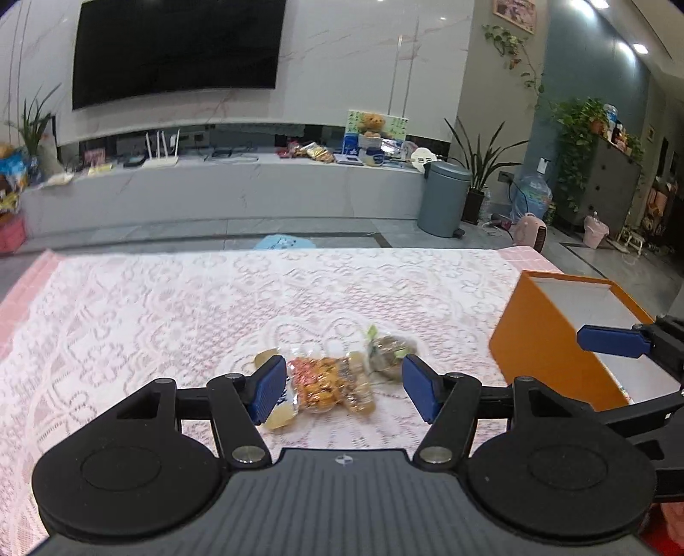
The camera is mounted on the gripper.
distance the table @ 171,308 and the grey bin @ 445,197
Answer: 60.7 inches
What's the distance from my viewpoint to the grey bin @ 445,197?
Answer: 63.2 inches
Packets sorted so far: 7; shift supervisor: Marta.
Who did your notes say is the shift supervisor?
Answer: The shift supervisor is Marta.
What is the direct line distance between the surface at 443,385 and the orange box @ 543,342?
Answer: 9.9 inches
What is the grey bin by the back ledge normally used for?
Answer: Holding rubbish
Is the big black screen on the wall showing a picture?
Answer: No, it's dark
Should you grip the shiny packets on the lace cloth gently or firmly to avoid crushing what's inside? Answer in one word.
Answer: Gently
